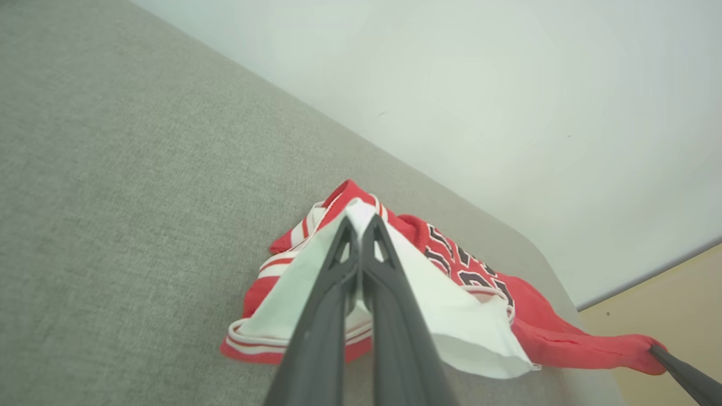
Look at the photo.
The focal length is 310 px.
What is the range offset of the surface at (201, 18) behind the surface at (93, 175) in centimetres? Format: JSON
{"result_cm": 31.3}

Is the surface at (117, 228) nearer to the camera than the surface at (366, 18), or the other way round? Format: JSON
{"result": "surface at (117, 228)"}

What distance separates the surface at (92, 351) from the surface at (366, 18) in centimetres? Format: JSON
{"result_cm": 55.8}

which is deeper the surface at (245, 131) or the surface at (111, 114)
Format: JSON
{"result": "surface at (245, 131)"}

